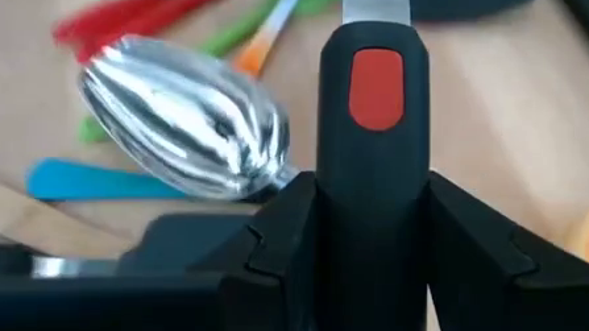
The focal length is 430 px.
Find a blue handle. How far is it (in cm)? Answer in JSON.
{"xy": [95, 180], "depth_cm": 23.3}
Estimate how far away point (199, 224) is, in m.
0.204
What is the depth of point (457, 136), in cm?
26.4
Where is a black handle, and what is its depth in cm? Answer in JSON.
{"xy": [364, 168], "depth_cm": 9.3}
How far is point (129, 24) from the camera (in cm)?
27.3
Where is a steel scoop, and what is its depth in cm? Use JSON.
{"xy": [186, 133], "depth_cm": 21.6}
